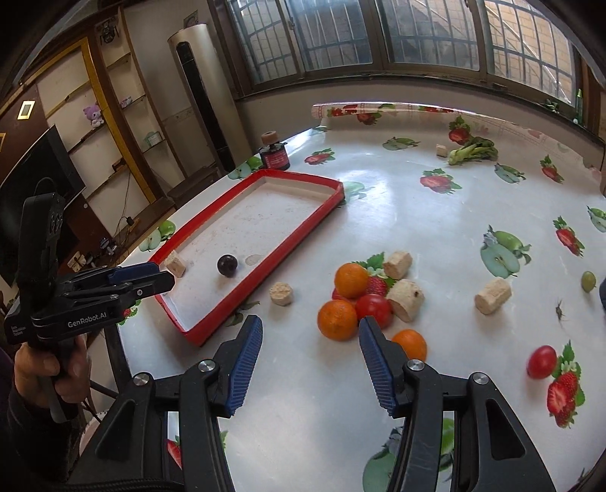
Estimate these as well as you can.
(1) which one closer to camera, the point at (256, 82) or the point at (123, 270)? Answer in JSON.
Solution: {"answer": "point at (123, 270)"}
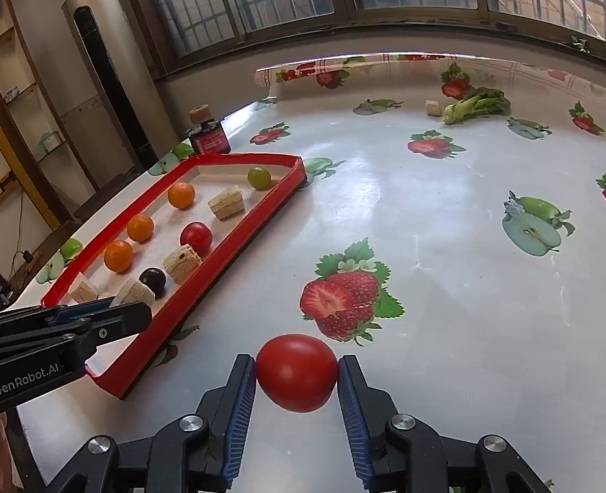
(2) which one closer to camera, the point at (225, 442) or the point at (134, 140)? Answer in JSON.
Solution: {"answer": "point at (225, 442)"}
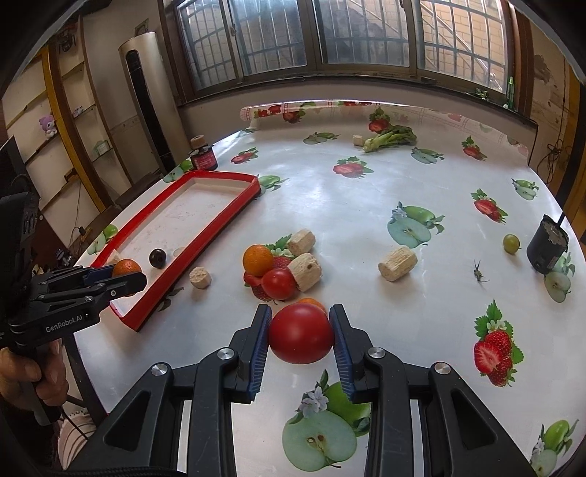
(3) which one closer to camera, the point at (280, 239) or the point at (207, 328)? Answer in JSON.
Solution: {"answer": "point at (207, 328)"}
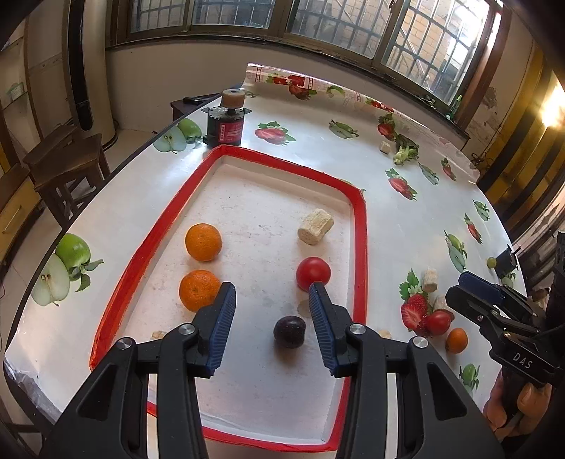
(4) which one closer to camera, the point at (146, 83) or the point at (155, 283)? Answer in JSON.
Solution: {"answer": "point at (155, 283)"}
